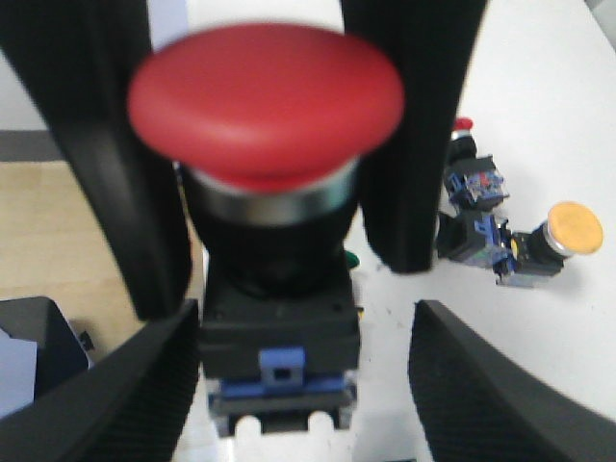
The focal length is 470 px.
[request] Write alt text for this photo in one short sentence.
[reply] A gripper holds a red push button above a white surface with other buttons lying on it.
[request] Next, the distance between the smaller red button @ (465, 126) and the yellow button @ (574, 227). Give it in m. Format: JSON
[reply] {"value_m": 0.109}
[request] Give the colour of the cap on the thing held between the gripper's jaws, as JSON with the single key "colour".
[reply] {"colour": "red"}
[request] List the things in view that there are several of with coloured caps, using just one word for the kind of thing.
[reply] Buttons
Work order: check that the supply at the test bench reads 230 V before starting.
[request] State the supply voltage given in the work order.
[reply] 230 V
